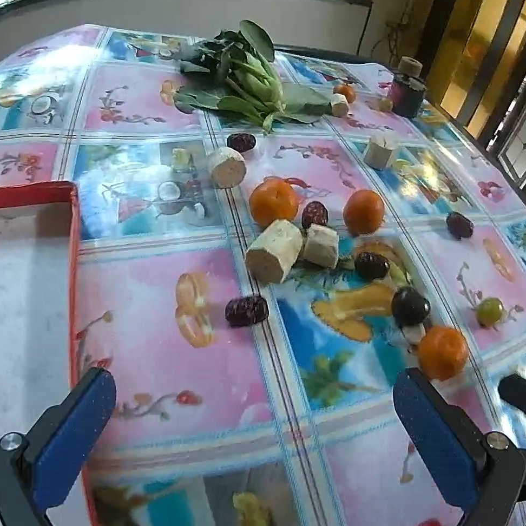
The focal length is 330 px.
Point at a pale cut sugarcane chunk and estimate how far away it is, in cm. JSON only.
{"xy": [271, 255], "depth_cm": 19.8}
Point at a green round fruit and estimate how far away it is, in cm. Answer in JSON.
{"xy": [491, 311], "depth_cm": 20.9}
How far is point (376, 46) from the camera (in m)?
1.13
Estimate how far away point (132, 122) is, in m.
0.30
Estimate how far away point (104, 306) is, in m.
0.19
